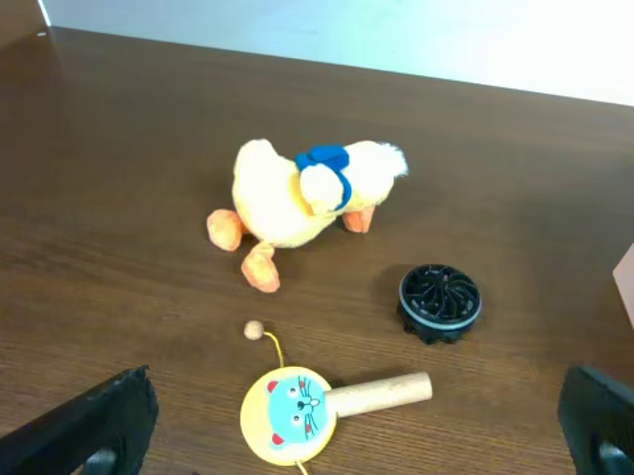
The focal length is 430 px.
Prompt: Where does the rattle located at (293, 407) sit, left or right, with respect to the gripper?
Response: left

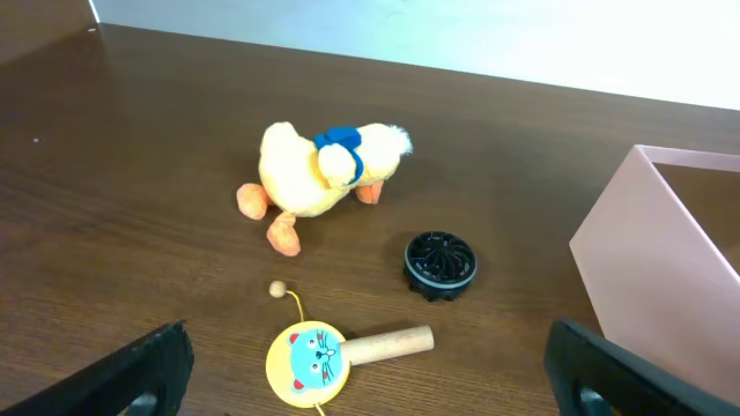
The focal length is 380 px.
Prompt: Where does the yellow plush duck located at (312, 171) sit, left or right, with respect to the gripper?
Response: left

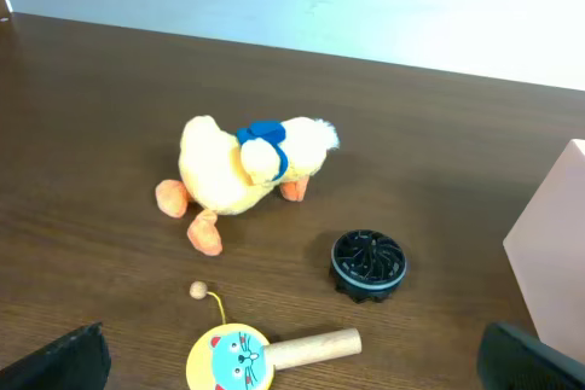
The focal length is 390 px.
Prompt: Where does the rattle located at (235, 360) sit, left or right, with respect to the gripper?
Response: left

